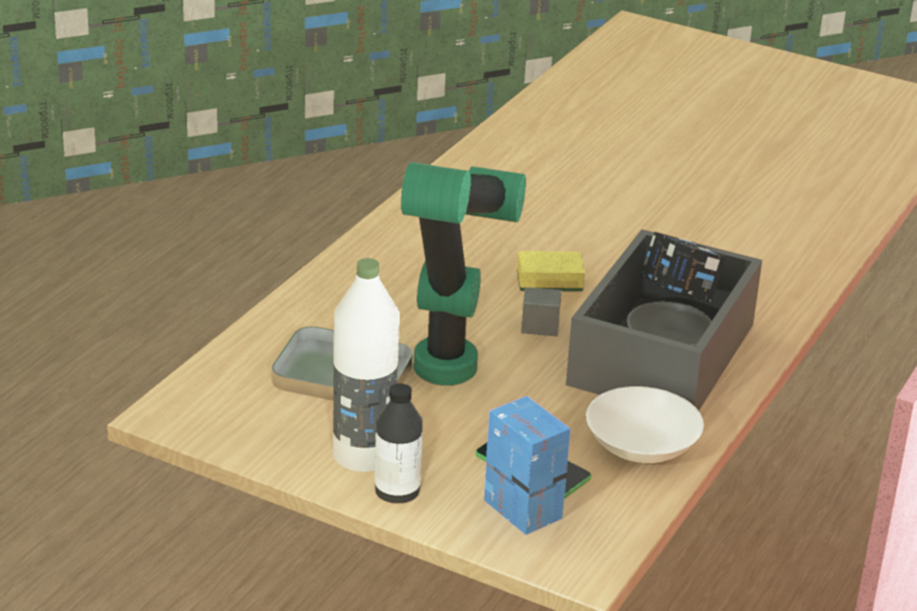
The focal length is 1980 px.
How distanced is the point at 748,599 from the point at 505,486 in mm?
1410

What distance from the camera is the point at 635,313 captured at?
3073mm

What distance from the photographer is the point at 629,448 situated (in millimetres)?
2822

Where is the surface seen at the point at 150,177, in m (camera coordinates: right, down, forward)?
(-0.824, -0.344, 5.282)

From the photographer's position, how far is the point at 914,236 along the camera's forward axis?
205.02 inches

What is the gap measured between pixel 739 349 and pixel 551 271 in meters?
0.33

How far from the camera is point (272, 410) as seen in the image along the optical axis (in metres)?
2.87

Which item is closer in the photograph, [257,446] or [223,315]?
[257,446]

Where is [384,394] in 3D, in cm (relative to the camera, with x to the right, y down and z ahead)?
(-10.1, 12.2, 269.7)

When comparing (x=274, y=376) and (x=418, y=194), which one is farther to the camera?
(x=274, y=376)

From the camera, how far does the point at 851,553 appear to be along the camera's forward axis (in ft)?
13.32

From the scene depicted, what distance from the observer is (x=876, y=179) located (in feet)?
11.71

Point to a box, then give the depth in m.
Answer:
(683, 266), 2.970 m

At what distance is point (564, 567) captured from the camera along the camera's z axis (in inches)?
102.14

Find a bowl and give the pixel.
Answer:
[644, 423]

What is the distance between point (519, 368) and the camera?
2993 mm

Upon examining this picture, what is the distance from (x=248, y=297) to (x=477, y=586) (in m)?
1.19

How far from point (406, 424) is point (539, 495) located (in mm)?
201
